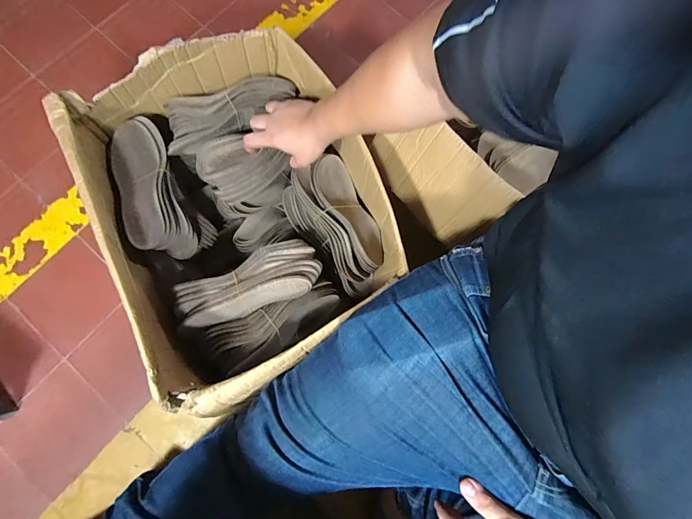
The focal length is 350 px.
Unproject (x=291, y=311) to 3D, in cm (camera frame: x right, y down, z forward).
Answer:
(-9.7, 9.2, 63.1)

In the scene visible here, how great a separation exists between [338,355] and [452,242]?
338 mm

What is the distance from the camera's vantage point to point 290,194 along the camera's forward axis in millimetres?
702

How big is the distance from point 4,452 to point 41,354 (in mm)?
205

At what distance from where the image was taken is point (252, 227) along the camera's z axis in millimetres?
723

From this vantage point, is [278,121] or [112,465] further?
[112,465]

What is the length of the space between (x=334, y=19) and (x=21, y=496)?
134.2 centimetres

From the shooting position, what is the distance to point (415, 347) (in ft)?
1.33

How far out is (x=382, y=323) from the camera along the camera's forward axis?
17.29 inches

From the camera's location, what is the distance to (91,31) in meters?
0.94

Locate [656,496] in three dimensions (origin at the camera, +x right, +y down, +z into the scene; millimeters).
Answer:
(185, 141, 211)

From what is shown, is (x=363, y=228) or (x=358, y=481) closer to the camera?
(x=358, y=481)

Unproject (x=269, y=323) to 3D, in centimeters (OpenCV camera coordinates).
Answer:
(-13.6, 11.5, 63.0)

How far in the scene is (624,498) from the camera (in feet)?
0.75

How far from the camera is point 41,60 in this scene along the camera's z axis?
35.98 inches

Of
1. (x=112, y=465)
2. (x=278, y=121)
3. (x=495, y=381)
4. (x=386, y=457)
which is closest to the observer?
(x=495, y=381)

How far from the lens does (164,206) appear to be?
2.047 ft

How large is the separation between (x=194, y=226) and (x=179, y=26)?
66.8cm

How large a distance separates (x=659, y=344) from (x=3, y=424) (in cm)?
110.6

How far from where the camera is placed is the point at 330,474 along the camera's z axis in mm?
460

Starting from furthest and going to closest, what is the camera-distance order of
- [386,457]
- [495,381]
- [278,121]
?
[278,121]
[386,457]
[495,381]

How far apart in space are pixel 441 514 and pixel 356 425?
18.2cm

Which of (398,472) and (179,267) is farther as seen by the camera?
(179,267)
